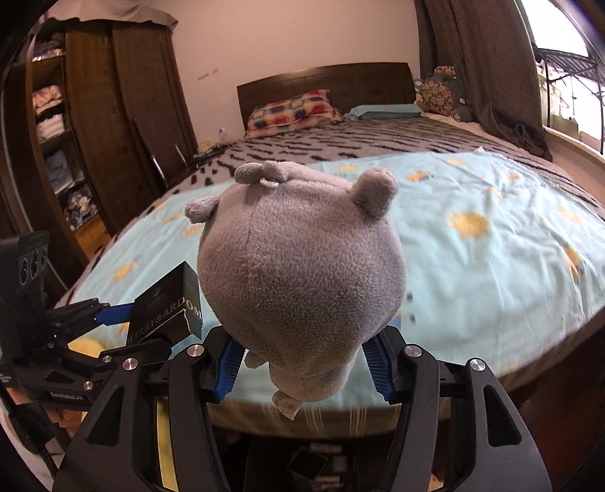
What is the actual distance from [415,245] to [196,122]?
7.413 ft

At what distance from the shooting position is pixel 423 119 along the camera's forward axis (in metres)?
1.233

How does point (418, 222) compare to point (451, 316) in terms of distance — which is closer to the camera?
point (451, 316)

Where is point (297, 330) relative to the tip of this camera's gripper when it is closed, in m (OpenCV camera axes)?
(-0.002, -0.013, -0.064)

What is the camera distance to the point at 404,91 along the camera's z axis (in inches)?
57.34

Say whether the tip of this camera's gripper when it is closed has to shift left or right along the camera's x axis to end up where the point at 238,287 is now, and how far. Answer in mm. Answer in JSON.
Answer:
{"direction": "left", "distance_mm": 19}

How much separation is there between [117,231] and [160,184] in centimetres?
48.2

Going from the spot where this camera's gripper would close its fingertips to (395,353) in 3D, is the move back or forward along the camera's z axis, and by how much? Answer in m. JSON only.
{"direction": "back", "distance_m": 0.055}

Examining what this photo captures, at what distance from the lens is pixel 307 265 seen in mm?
61

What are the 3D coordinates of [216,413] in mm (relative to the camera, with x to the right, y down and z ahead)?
(-99, 191, 209)

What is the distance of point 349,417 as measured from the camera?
0.164 m

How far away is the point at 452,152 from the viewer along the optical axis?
1.828 ft

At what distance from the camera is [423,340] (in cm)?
15.6

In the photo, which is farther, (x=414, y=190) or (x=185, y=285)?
(x=414, y=190)

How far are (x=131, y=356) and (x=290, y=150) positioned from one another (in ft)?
2.995

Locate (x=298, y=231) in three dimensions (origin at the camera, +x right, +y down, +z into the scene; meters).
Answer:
(-0.001, -0.005, 0.063)

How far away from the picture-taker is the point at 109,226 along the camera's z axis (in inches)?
41.46

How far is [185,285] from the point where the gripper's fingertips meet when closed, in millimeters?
94

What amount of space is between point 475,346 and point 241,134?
2134 millimetres

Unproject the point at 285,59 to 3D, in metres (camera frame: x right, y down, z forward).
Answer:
(-0.132, -1.563, 1.455)

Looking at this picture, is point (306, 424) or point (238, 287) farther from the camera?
point (306, 424)

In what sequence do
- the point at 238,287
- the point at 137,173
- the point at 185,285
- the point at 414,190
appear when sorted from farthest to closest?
the point at 137,173, the point at 414,190, the point at 185,285, the point at 238,287

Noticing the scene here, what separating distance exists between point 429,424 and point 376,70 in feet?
6.907

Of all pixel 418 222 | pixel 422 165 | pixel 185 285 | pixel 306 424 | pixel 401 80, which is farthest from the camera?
pixel 401 80

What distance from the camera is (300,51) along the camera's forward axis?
4.601 feet

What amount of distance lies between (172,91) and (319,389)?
2.357m

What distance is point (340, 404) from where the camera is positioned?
6.27 inches
